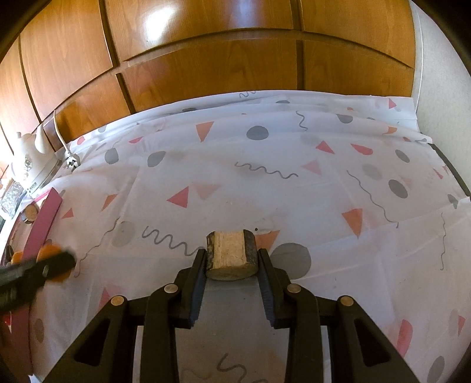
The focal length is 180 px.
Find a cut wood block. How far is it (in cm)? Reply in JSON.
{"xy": [231, 252], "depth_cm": 10.2}
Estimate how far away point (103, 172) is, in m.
0.23
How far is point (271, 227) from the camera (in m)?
0.14
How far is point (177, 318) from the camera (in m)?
0.06
